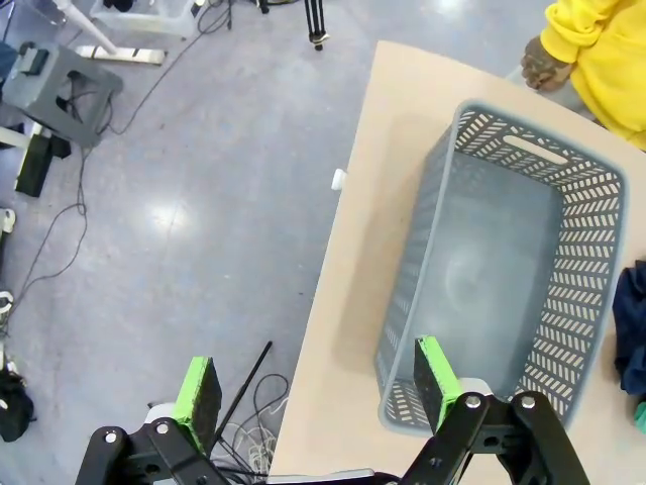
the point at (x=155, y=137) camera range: 131cm.
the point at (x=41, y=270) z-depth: 132cm.
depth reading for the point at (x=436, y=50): 130cm.
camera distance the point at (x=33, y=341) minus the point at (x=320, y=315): 90cm.
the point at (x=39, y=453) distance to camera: 132cm.
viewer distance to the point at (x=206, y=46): 131cm.
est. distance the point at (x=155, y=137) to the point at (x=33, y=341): 114cm.
